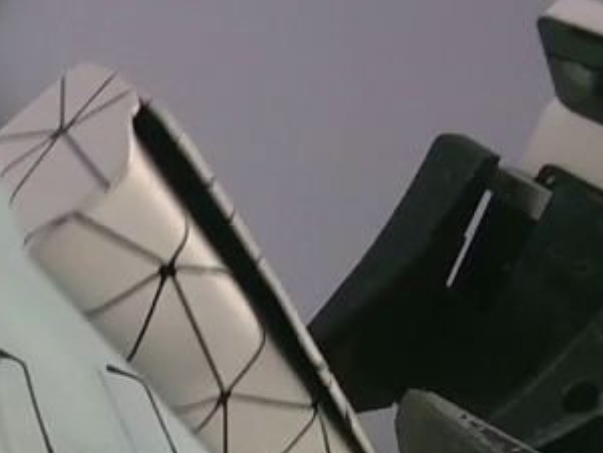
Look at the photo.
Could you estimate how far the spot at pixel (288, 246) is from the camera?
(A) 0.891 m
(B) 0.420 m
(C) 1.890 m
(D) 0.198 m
(A)

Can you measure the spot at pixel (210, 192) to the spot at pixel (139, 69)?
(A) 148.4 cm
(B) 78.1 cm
(B)

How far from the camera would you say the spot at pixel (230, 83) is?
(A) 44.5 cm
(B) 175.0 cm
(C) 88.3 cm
(C)

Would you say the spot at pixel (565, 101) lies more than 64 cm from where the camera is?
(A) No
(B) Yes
(A)

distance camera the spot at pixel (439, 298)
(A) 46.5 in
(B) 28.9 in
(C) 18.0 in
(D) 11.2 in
(D)

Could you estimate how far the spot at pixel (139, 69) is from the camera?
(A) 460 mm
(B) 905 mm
(B)

